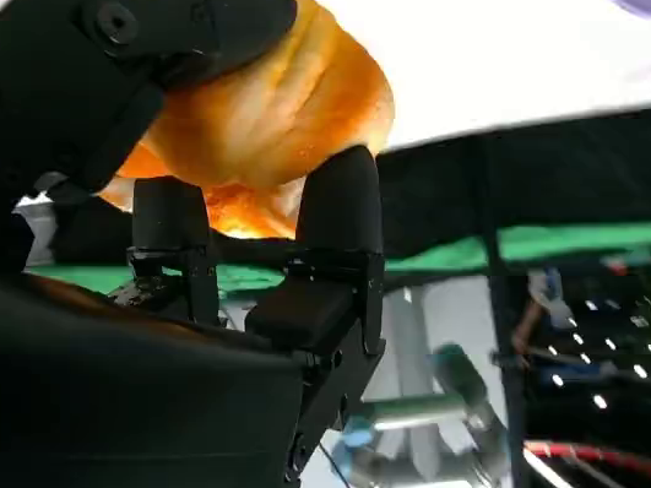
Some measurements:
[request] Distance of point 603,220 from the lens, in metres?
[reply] 0.764 m
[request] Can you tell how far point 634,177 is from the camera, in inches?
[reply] 30.4 in
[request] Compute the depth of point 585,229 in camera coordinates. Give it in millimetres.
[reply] 771 mm
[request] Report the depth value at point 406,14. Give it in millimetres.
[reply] 241 mm
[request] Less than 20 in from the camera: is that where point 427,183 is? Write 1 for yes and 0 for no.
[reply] 0
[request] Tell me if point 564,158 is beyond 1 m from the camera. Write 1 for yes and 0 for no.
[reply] 0
